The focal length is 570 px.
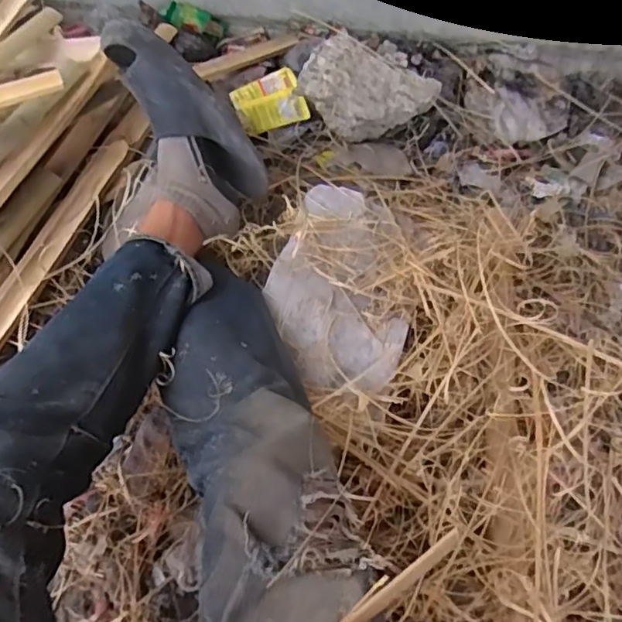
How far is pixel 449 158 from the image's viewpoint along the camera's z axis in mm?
1022

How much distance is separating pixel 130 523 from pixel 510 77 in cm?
97.7

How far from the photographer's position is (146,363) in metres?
0.601

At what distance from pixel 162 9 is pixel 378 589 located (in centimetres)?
103.6

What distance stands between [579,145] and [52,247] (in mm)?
942

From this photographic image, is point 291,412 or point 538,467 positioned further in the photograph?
point 538,467

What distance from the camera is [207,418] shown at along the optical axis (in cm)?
54.7

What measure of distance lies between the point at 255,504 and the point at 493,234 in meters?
0.522

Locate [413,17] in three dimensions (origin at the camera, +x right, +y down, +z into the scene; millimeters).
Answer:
(193, -552, 1074)

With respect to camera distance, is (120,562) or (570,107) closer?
(120,562)

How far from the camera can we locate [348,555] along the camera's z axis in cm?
44.4

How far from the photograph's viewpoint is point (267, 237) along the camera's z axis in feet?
2.543

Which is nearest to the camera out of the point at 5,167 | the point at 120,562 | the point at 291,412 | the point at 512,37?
the point at 291,412

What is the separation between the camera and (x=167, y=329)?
0.634 meters

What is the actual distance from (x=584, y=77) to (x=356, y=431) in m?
0.957

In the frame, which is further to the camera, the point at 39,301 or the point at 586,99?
the point at 586,99

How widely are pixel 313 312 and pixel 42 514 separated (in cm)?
38.8

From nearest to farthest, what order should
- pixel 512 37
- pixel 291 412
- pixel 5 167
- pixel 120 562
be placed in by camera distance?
pixel 291 412
pixel 120 562
pixel 5 167
pixel 512 37

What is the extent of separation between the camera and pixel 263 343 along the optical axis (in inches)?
25.21

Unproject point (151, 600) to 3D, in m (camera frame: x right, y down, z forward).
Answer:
(-0.173, 0.314, 0.619)

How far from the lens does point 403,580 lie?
1.345 feet

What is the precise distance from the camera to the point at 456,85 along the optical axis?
1072 millimetres

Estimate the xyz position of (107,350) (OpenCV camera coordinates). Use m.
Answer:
(-0.201, 0.039, 0.567)
